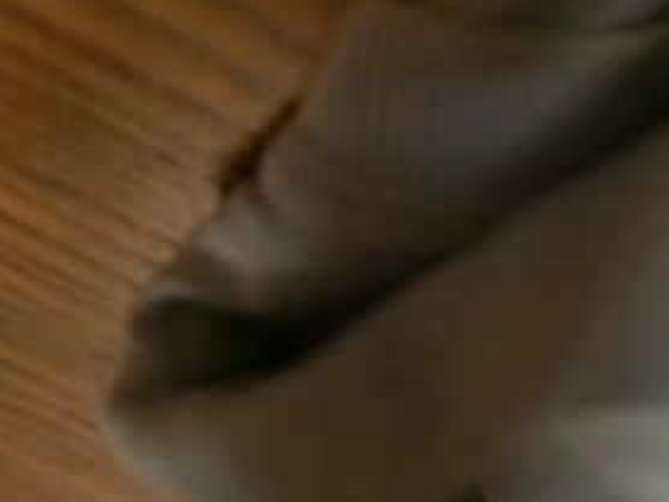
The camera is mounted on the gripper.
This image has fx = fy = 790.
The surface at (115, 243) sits 9.2 centimetres from the camera.
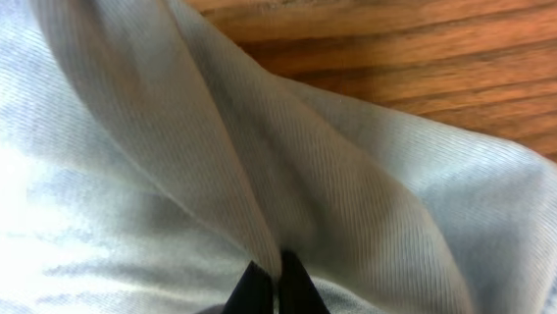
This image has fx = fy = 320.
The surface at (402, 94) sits 8.5 centimetres from the camera.
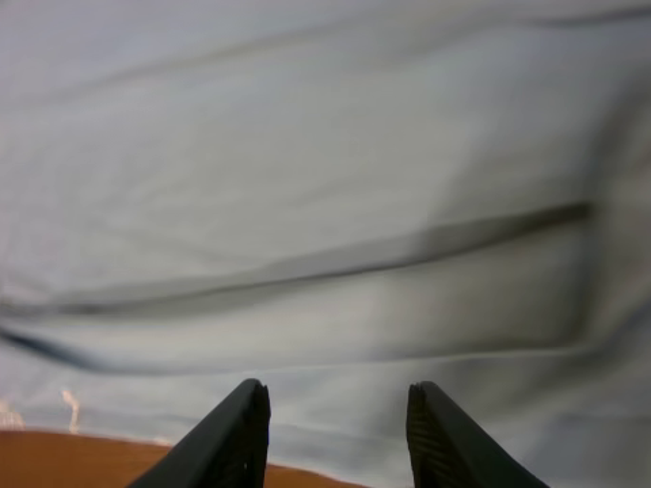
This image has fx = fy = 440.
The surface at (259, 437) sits 9.3 centimetres from the camera.
